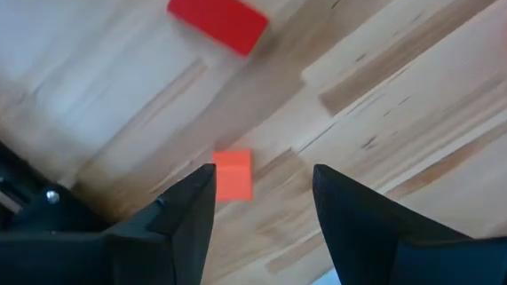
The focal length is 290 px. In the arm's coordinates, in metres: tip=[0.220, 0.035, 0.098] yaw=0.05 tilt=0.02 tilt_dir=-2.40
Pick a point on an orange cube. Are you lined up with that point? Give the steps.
Orange cube: pixel (233, 175)
Spot straight below the gripper: (260, 97)
Offset right in the image ≈ -0.020 m
Offset up in the image ≈ -0.052 m
Image right, in the arm's axes = (cos(yaw), sin(yaw)) = (cos(0.05), sin(0.05)) = (0.999, 0.050)
Image up, in the arm's axes = (-sin(yaw), cos(yaw)) = (-0.050, 0.999)
Move = offset right × image right + offset up × image up = -0.020 × (0.999, 0.050) + (-0.052) × (-0.050, 0.999) = (-0.017, -0.053) m
New position = tip + move = (0.220, 0.035) + (-0.017, -0.053) = (0.203, -0.018) m
Length of the move = √((-0.017)² + (-0.053)²) = 0.056 m
Lined up (within 0.02 m)? 0.056 ≥ 0.02, so no
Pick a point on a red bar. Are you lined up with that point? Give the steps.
Red bar: pixel (217, 11)
Spot straight below the gripper: (260, 97)
Offset right in the image ≈ -0.028 m
Offset up in the image ≈ 0.062 m
Image right, in the arm's axes = (cos(yaw), sin(yaw)) = (cos(0.05), sin(0.05)) = (0.999, 0.050)
Image up, in the arm's axes = (-sin(yaw), cos(yaw)) = (-0.050, 0.999)
Move = offset right × image right + offset up × image up = -0.028 × (0.999, 0.050) + 0.062 × (-0.050, 0.999) = (-0.031, 0.061) m
New position = tip + move = (0.220, 0.035) + (-0.031, 0.061) = (0.189, 0.096) m
Length of the move = √((-0.031)² + 0.061²) = 0.068 m
Lined up (within 0.02 m)? 0.068 ≥ 0.02, so no
